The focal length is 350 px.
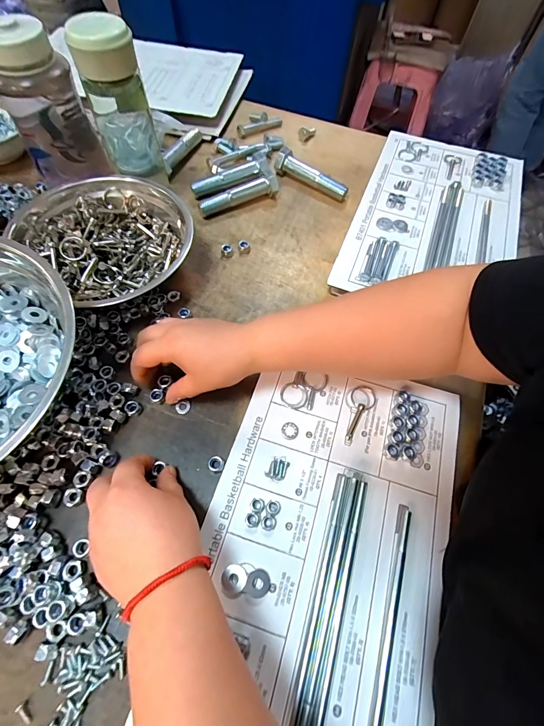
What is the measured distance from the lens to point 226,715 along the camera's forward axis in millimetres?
188

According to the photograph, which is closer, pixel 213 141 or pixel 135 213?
pixel 135 213

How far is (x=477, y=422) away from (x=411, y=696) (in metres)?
0.259

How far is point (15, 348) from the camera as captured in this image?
340mm

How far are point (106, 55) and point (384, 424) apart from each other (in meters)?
0.492

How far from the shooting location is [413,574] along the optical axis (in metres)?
0.317

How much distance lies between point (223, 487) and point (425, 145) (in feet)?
2.120

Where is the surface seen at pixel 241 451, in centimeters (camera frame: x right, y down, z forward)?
(-3.2, 9.2, 35.9)

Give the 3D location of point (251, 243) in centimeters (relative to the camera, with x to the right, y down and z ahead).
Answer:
(-3.0, -17.2, 50.1)

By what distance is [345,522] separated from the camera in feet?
1.081

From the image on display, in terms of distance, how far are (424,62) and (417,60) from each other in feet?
0.114

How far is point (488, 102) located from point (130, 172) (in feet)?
6.854

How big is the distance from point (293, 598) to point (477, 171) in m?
0.660

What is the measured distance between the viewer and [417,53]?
4.674 feet

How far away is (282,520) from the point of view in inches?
13.01

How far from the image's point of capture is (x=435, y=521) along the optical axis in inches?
13.26

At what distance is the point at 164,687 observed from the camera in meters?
0.194

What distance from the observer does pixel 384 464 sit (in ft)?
1.182

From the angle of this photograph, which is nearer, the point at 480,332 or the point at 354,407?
the point at 480,332

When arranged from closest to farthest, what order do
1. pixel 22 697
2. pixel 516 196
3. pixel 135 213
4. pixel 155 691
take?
pixel 155 691
pixel 22 697
pixel 135 213
pixel 516 196

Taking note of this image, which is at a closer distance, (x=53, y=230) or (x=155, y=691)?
(x=155, y=691)

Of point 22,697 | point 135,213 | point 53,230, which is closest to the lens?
point 22,697

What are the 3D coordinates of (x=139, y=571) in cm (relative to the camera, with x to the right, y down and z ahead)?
(-9.0, 14.2, 23.5)
